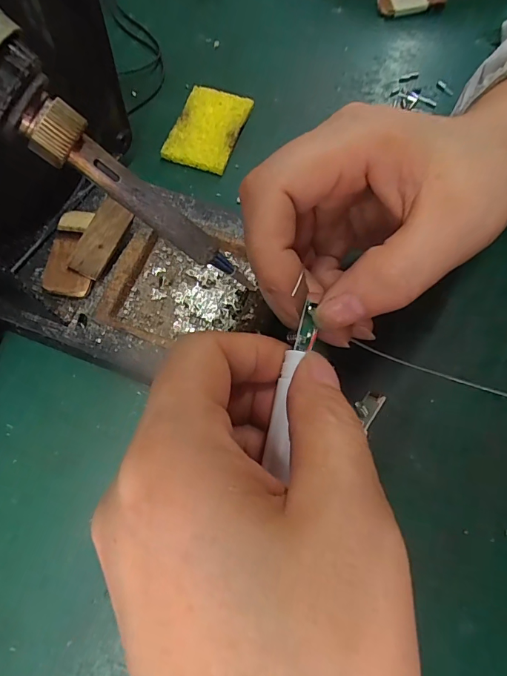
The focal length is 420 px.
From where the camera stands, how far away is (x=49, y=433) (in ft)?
0.62

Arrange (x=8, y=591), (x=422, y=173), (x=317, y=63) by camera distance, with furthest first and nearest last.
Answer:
(x=317, y=63), (x=8, y=591), (x=422, y=173)

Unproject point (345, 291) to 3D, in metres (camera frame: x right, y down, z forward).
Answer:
(0.028, -0.015, 0.141)

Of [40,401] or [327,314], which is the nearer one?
[327,314]

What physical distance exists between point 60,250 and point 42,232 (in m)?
0.02

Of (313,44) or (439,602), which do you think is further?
(313,44)

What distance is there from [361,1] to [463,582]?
0.36 m

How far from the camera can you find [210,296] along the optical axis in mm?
207

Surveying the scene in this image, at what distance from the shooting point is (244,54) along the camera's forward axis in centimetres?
27.5

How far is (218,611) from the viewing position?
0.248 ft

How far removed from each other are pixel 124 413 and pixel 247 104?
196mm

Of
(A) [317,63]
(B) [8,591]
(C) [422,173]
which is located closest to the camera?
(C) [422,173]

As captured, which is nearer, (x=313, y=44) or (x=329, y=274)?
(x=329, y=274)

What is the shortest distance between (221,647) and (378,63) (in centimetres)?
32.4

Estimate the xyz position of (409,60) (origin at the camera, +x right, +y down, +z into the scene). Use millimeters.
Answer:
(99, -182, 287)

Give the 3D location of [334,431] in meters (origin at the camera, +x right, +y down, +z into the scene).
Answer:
(0.020, 0.024, 0.110)

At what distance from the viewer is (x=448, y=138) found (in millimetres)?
147

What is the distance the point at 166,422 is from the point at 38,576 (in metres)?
0.13

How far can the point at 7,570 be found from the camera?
16.8 centimetres

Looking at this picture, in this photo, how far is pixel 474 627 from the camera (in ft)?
0.58

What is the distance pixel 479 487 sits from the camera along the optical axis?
0.640ft

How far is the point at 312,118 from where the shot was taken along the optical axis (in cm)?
26.6
